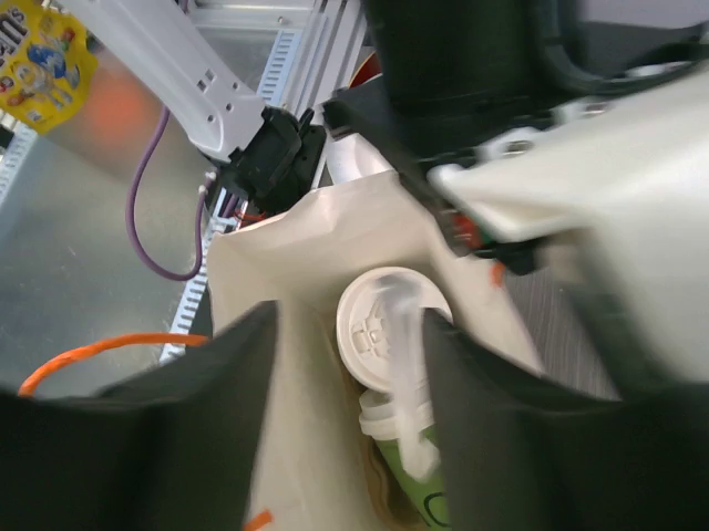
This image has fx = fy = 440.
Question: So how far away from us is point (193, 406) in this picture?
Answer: 74mm

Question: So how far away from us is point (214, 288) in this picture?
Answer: 217mm

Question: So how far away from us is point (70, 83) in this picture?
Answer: 625mm

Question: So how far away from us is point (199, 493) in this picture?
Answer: 78mm

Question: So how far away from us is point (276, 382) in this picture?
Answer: 247mm

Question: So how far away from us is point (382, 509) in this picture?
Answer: 358mm

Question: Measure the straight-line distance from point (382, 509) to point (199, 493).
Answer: 327mm

